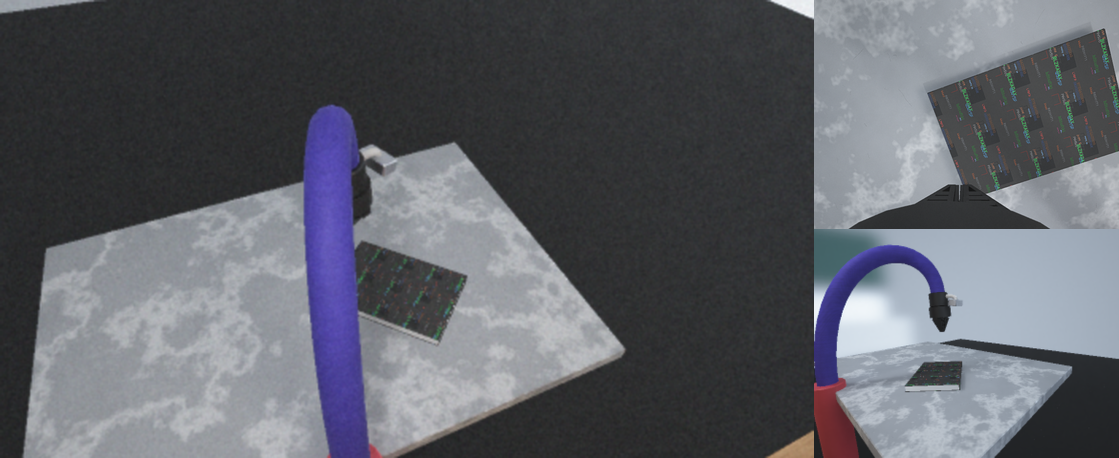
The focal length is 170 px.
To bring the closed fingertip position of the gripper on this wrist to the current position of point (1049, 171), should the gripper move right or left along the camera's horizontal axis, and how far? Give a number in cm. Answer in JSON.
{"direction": "right", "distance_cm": 11.8}

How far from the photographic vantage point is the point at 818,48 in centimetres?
23.1

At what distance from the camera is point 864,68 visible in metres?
0.234

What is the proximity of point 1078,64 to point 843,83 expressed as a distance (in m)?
0.313

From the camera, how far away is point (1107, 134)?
8.85 inches

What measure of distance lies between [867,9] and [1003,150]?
0.258 meters

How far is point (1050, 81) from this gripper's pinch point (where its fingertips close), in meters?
0.183

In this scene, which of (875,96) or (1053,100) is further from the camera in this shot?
(875,96)

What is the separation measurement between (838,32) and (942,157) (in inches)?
8.71

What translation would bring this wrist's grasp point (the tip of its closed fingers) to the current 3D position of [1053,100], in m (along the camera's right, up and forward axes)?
(0.116, 0.066, 0.118)

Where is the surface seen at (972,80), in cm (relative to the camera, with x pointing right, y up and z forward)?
(0.8, 4.3, 21.6)

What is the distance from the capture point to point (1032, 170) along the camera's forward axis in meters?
0.233

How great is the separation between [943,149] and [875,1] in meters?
0.217

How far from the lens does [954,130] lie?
0.742 feet

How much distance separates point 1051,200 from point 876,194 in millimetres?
268

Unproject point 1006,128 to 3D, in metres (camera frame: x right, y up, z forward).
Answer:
(0.053, -0.019, 0.225)

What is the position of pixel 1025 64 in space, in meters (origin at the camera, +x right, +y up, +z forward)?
(0.074, 0.062, 0.213)

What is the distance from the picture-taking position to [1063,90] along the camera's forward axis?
8.55 inches

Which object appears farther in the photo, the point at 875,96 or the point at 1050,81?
the point at 875,96

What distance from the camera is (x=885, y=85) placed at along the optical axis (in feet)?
0.777

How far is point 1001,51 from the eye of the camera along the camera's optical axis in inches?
9.00

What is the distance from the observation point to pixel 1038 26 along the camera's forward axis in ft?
0.734

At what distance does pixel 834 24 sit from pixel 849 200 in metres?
0.255
